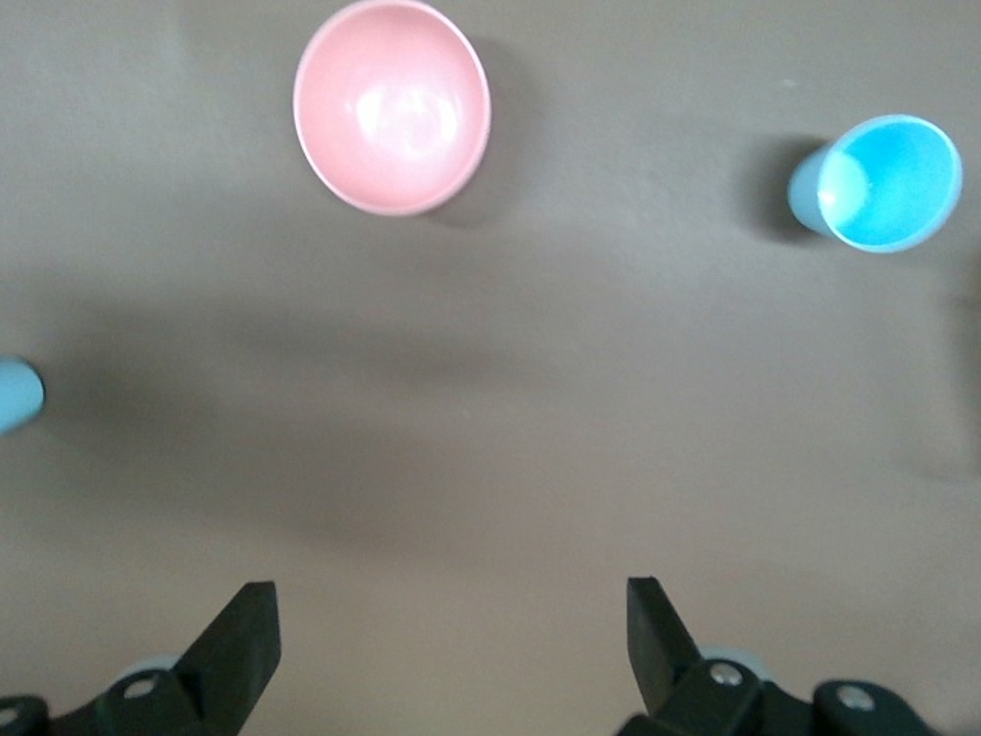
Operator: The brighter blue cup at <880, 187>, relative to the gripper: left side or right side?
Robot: Right.
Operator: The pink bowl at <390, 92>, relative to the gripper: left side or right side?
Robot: Left.
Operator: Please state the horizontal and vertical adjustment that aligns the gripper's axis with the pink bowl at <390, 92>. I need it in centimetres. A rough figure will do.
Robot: Left 6 centimetres, then up 23 centimetres.
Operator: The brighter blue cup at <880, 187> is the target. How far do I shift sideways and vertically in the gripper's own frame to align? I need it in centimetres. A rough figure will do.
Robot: Right 28 centimetres, then up 16 centimetres.
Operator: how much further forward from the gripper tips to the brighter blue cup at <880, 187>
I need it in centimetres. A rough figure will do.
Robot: Roughly 26 centimetres.
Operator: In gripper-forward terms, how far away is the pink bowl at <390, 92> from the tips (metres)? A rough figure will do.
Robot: Roughly 0.30 metres.
